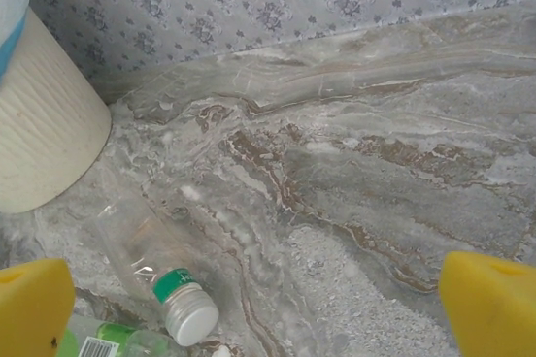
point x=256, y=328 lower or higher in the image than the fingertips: lower
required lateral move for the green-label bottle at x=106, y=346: left
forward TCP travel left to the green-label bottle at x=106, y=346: 11.8 cm
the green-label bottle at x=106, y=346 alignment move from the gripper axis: 11.0 cm left, 19.7 cm down
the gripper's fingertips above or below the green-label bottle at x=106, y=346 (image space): above
